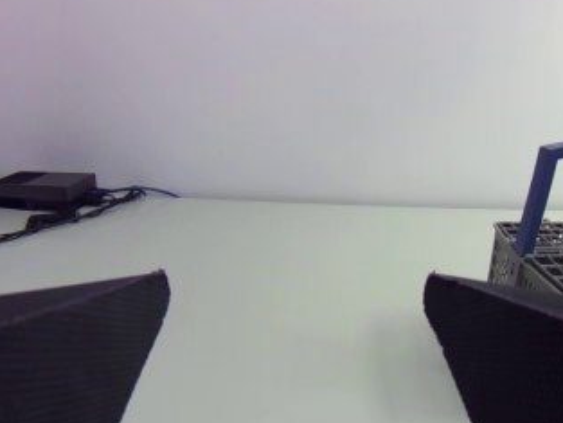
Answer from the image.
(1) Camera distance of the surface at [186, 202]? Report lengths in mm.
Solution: 807 millimetres
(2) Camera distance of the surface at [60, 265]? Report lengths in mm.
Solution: 530 millimetres
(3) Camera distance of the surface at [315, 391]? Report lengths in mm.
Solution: 322 millimetres
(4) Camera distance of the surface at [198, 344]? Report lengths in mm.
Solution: 384 millimetres
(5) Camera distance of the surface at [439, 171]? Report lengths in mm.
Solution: 762 millimetres
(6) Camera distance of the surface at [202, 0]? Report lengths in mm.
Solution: 714 millimetres
